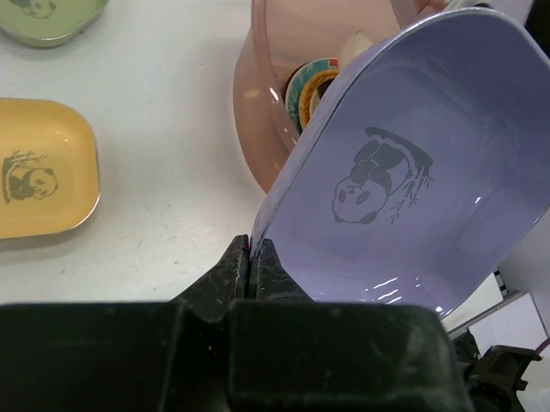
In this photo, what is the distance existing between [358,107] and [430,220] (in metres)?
0.087

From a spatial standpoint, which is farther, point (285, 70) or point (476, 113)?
point (285, 70)

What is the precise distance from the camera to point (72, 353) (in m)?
0.031

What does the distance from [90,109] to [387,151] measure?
37.2cm

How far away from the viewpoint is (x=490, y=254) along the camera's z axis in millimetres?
185

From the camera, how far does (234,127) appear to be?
0.478 meters

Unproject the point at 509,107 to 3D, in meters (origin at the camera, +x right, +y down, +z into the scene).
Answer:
(0.103, -0.043, 0.152)

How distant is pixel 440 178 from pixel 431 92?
51 mm

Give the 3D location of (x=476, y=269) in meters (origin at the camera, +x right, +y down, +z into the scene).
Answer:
(0.110, 0.035, 0.188)

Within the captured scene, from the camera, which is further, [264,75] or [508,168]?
[264,75]

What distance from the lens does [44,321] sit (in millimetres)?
33

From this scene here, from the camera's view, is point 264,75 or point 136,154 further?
point 136,154

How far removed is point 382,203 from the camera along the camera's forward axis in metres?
0.178

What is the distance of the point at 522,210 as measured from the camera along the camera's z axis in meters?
0.176

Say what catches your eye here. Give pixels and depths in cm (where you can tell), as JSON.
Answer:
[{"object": "lavender plate", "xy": [414, 188], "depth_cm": 18.0}, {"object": "yellow plate", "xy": [38, 165], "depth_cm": 36.1}, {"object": "plastic bin", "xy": [257, 99]}, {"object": "green plate", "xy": [47, 16], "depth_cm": 40.3}]

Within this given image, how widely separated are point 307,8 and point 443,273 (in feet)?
1.815

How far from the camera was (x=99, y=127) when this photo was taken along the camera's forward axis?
1.311 ft

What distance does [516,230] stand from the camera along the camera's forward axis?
178 millimetres
